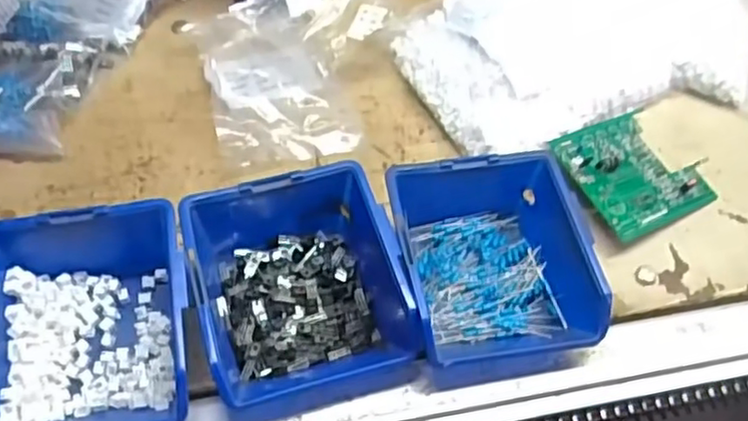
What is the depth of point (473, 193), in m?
0.400
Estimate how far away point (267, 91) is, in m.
0.517
